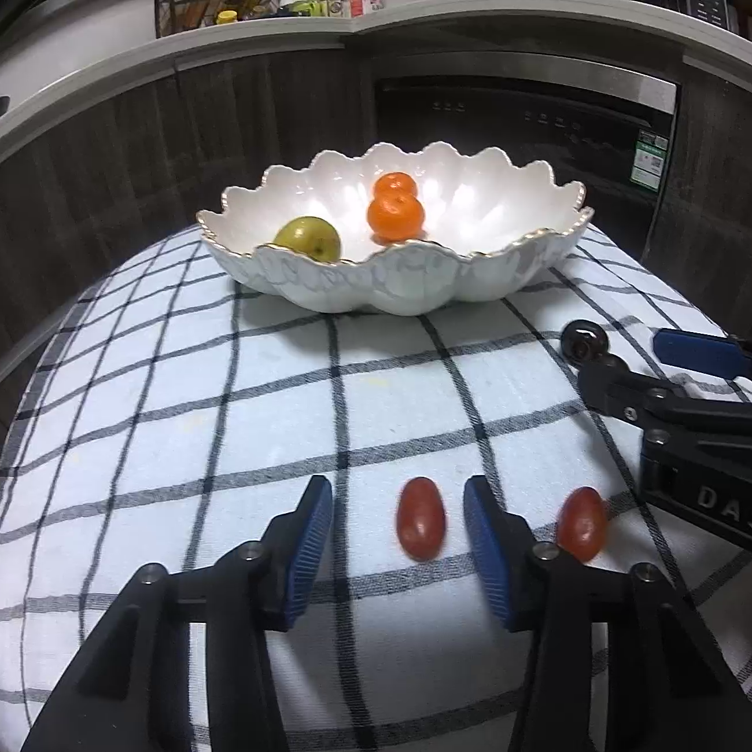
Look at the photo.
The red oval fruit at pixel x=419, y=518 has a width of 1.7 centimetres.
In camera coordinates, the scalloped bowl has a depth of 28.3 centimetres.
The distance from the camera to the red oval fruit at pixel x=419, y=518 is 11.3 centimetres.
